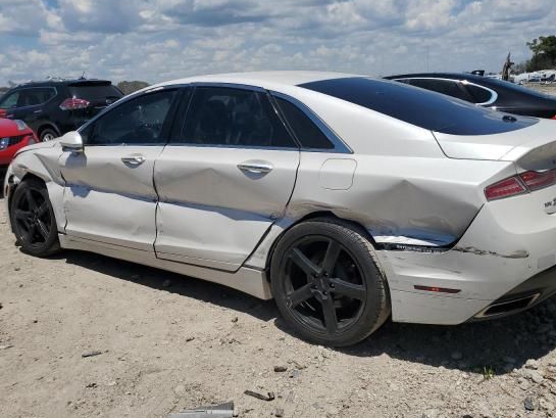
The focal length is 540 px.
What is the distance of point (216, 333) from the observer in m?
3.52

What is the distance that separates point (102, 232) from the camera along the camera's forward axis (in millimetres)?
4374

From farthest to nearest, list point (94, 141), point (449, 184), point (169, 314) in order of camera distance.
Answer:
point (94, 141)
point (169, 314)
point (449, 184)

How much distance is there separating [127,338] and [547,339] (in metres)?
2.58

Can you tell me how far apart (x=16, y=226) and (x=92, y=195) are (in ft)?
4.02

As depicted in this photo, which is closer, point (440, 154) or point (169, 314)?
point (440, 154)

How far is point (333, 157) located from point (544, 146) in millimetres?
1119

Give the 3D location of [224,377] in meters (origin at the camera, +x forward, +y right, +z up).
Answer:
(3.03, -0.29, -0.93)

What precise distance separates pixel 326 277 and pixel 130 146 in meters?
1.99

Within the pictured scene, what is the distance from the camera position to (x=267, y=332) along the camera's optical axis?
348 cm

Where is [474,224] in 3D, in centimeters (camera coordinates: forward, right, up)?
(262, 96, -7)

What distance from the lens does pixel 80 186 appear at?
4.57 metres

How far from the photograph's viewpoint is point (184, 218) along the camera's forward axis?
12.4 ft

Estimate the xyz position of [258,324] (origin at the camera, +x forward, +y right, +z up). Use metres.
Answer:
(3.59, -0.13, -0.76)

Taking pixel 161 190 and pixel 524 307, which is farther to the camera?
pixel 161 190

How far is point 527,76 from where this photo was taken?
208ft

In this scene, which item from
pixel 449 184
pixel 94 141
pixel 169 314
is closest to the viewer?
pixel 449 184

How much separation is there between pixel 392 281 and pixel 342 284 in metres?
0.30

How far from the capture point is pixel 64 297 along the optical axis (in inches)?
166

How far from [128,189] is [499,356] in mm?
2830

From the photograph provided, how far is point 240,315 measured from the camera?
3750mm

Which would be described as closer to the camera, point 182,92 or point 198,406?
point 198,406

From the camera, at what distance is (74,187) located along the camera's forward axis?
181 inches
